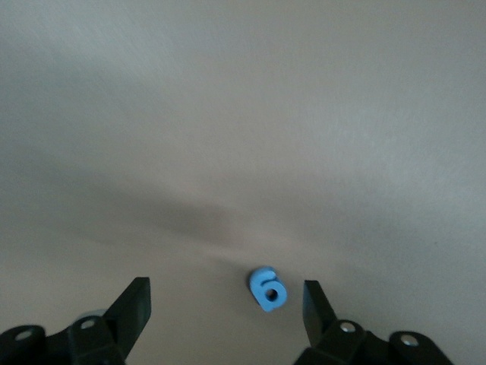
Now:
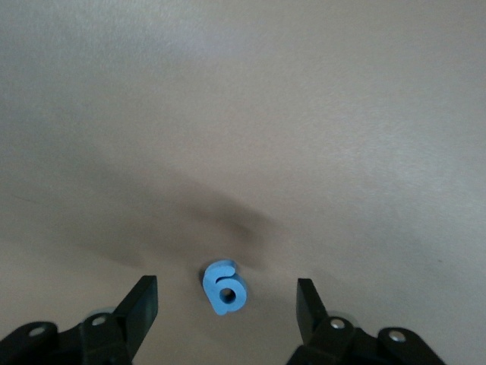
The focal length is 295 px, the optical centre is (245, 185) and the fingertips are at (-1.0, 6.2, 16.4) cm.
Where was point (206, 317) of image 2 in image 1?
[256, 315]
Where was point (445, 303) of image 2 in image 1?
[445, 276]
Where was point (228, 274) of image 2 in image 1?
[270, 277]
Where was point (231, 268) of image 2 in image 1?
[271, 272]
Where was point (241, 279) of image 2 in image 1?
[281, 280]
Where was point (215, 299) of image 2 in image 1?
[262, 300]
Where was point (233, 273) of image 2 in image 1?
[274, 276]
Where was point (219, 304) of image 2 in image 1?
[265, 303]
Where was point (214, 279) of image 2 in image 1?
[259, 283]
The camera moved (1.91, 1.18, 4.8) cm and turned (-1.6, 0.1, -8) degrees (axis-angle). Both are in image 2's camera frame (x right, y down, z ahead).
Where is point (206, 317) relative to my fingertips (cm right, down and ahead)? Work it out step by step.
Same point in image 1: (256, 315)
Lens distortion: small
Without the rotation = (256, 315) rotated by (1.6, -0.1, 8) degrees = (238, 306)
Shift in x = 238 - 206 = 32 px
Pixels from centre = 238 - 245 = -7 px
Depth = (focal length * move right - pixels from centre * move ahead) / shift = (295 * 1.91 - (-7) * 4.8) / 32 = (563.45 - (-33.6)) / 32 = 597.05 / 32 = 18.7 cm
Right of the camera = (x - centre x) * depth / focal length = (206 - 245) * 18.7 / 295 = -2.5 cm
Down from the camera = (y - centre y) * depth / focal length = (317 - 185) * 18.7 / 295 = 8.4 cm
Offset = (right, down, depth) - fingertips = (-2.5, 8.4, 18.7) - (-1.0, 6.2, 16.4) = (-1.5, 2.2, 2.3) cm
Between the fingers? no
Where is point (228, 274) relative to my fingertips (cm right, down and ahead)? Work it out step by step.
Same point in image 1: (270, 277)
Lens distortion: small
Without the rotation = (270, 277) rotated by (1.6, -0.1, 8) degrees = (257, 271)
Shift in x = 257 - 228 = 29 px
Pixels from centre = 257 - 245 = 12 px
Depth = (focal length * move right - pixels from centre * move ahead) / shift = (295 * 1.91 - 12 * 4.8) / 29 = (563.45 - 57.6) / 29 = 505.85 / 29 = 17.4 cm
Right of the camera = (x - centre x) * depth / focal length = (228 - 245) * 17.4 / 295 = -1.0 cm
Down from the camera = (y - centre y) * depth / focal length = (274 - 185) * 17.4 / 295 = 5.2 cm
Offset = (right, down, depth) - fingertips = (-1.0, 5.2, 17.4) - (-1.0, 6.2, 16.4) = (0.0, -1.0, 1.0) cm
Between the fingers? maybe
